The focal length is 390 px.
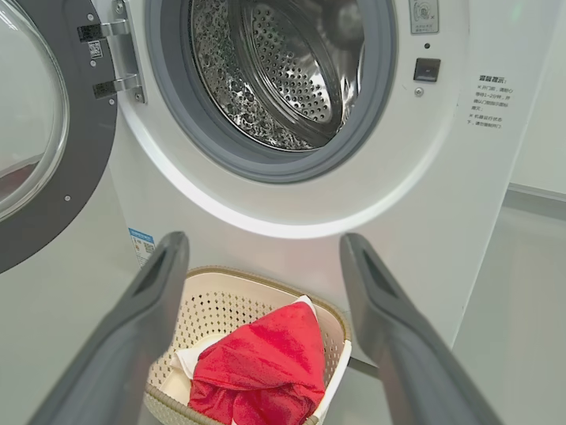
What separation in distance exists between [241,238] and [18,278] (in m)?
0.561

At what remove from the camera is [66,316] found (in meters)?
0.685

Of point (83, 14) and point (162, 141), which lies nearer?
point (83, 14)

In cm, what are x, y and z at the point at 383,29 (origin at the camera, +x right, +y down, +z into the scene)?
(9.1, -16.6, 37.4)

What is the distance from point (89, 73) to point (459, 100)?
16.43 inches

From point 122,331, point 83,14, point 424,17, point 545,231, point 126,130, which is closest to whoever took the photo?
point 122,331

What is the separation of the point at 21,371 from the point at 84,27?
20.80 inches

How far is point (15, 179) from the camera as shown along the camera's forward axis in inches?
15.54

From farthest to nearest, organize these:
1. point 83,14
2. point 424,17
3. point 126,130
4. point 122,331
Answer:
point 126,130 > point 83,14 > point 424,17 > point 122,331

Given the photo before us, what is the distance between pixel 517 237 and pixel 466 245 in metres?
0.568

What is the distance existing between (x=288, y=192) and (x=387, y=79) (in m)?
0.179

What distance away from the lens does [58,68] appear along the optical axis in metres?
0.398

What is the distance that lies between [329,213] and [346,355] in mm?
170

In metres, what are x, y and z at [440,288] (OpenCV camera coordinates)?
(0.180, 0.088, 0.458)

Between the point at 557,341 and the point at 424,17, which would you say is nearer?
the point at 424,17

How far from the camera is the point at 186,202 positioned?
0.575 metres

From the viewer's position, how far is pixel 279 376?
0.419 metres

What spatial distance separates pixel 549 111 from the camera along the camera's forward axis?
2.793ft

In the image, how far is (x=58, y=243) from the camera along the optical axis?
0.881 meters

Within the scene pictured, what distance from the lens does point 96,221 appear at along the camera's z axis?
97.1cm

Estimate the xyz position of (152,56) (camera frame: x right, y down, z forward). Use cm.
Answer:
(-16.8, -20.0, 50.1)

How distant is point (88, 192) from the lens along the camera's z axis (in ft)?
1.661
